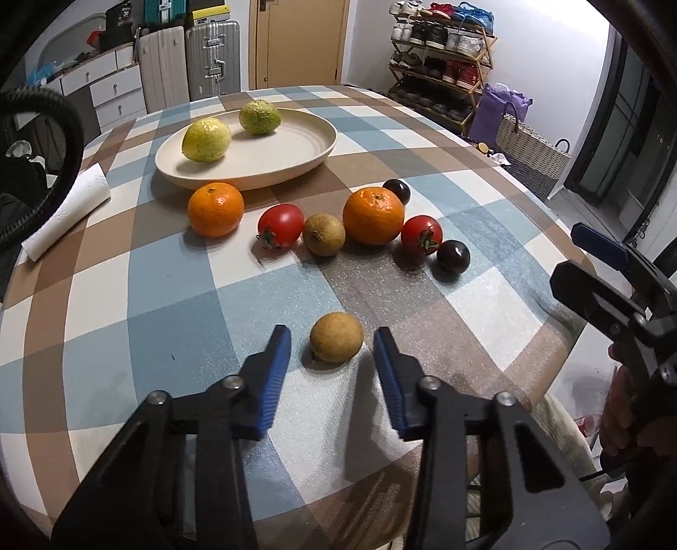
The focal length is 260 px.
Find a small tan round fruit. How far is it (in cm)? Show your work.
Location: (337, 337)
Edges: (323, 363), (349, 313)
Span in pixels = √((349 − 323)² + (363 − 313)²) = 56 px
Actual span ≈ 2.7 cm
Depth = focal length × actual span ÷ span in pixels = 260 × 2.7 ÷ 56 = 12.5 cm
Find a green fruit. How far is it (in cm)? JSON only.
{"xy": [259, 117], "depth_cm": 26.4}
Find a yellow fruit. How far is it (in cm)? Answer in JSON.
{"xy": [206, 140], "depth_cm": 20.7}
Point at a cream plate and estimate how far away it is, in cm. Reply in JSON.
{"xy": [292, 148], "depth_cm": 27.1}
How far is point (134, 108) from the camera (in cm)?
103.6
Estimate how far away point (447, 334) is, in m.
0.14
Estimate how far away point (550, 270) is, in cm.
19.2
